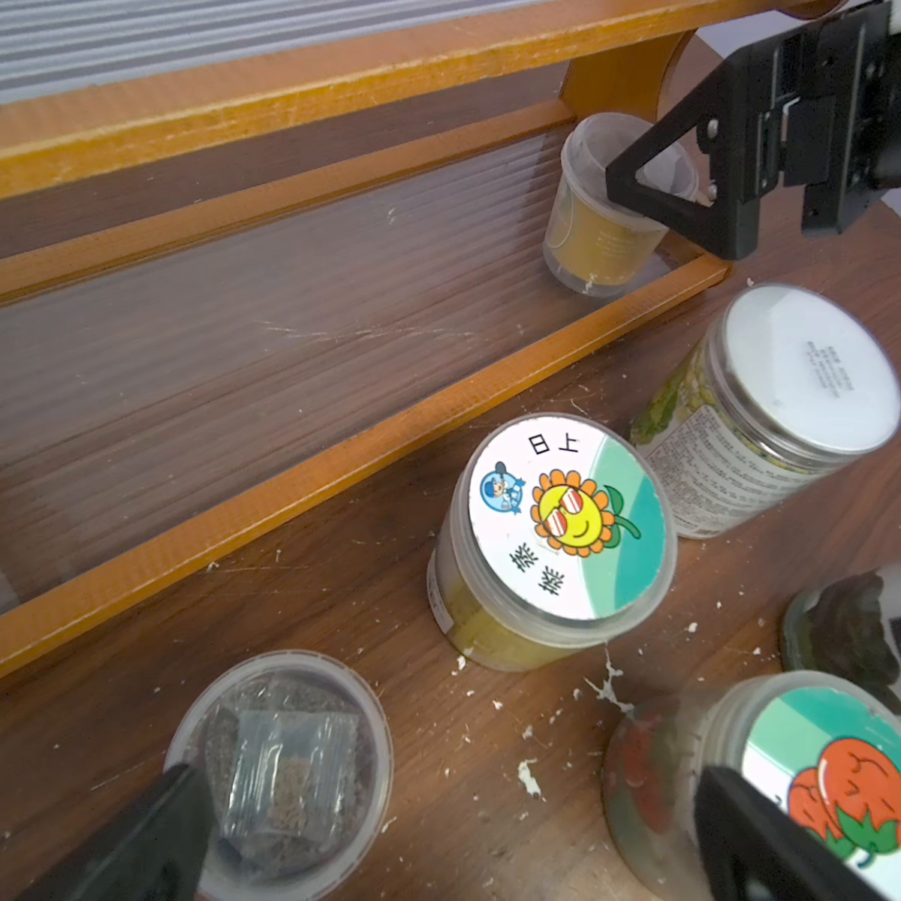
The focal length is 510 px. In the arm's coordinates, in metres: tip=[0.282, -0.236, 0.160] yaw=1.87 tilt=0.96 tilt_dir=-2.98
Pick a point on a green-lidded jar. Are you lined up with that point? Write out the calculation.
Green-lidded jar: at (552, 565)
Where the gripper would land if lowered vertically: (399, 771)
Gap right in the picture ≈ 0.049 m
Gap up in the picture ≈ 0.059 m
Picture right, in the arm's axes = (cos(yaw), sin(yaw)) = (cos(1.87), sin(1.87)) = (-0.295, 0.956)
Picture up, in the arm's axes = (-sin(yaw), cos(yaw)) = (-0.956, -0.295)
Move = gap right * picture right + gap up * picture up = 0.049 * (-0.295, 0.956) + 0.059 * (-0.956, -0.295) = (-0.071, 0.029) m
New position = tip + move = (0.282, -0.236) + (-0.071, 0.029) = (0.211, -0.207) m
Distance to move = sqrt((-0.071)^2 + 0.029^2) = 0.077 m
Lined up (within 0.02 m)? 0.077 >= 0.02, so no
